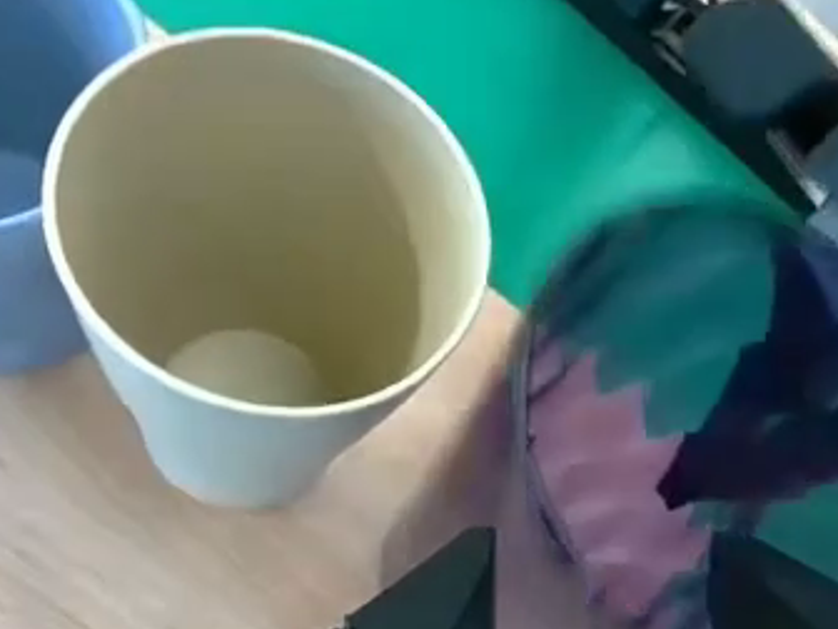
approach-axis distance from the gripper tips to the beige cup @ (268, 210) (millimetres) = 109
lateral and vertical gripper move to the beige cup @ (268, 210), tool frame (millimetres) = 76 left, then 36 up
